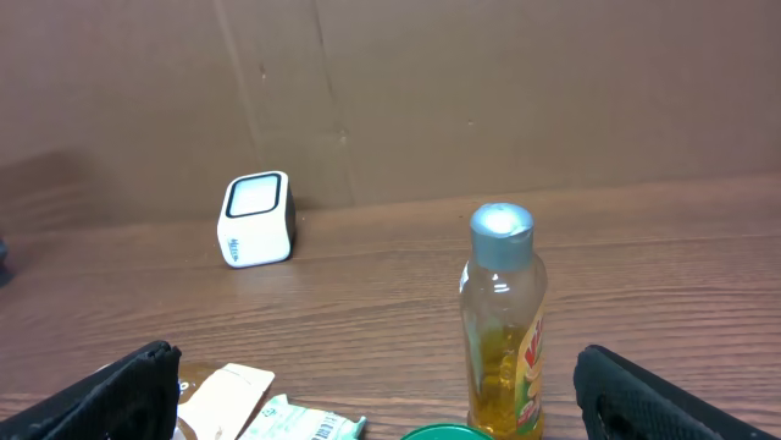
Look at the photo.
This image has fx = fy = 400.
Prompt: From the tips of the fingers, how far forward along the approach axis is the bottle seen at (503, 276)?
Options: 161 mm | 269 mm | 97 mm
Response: 97 mm

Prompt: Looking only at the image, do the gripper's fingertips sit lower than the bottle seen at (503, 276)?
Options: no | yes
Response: yes

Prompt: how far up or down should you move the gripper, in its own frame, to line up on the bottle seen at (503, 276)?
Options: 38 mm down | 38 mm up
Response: 38 mm down

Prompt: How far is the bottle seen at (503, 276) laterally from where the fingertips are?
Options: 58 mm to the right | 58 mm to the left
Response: 58 mm to the right

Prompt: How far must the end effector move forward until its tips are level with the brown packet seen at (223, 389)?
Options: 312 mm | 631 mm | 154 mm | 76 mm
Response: 154 mm

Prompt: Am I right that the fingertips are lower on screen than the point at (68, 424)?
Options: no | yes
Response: no

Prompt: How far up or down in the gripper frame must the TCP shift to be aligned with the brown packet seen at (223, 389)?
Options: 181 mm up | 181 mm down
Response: 181 mm down

